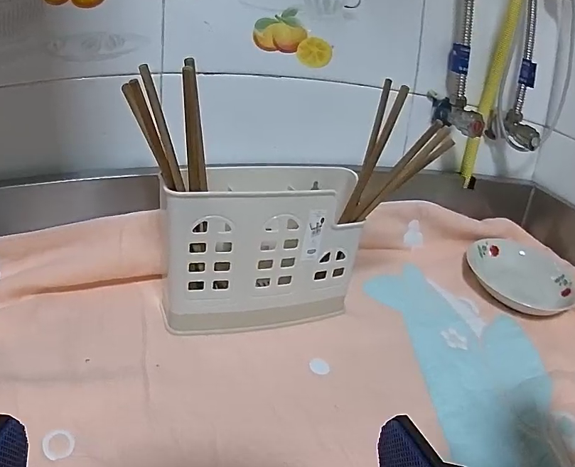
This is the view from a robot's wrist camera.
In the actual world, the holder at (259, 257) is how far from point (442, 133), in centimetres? Looks like 19.6 cm.
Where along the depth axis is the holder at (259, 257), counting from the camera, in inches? About 15.3 in.
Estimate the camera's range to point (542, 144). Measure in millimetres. Somewhere near 703 mm.
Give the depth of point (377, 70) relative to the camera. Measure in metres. About 0.534 m from the camera.
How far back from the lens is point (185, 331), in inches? Roughly 15.7 in from the viewpoint.
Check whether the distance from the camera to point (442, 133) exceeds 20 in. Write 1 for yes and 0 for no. 0
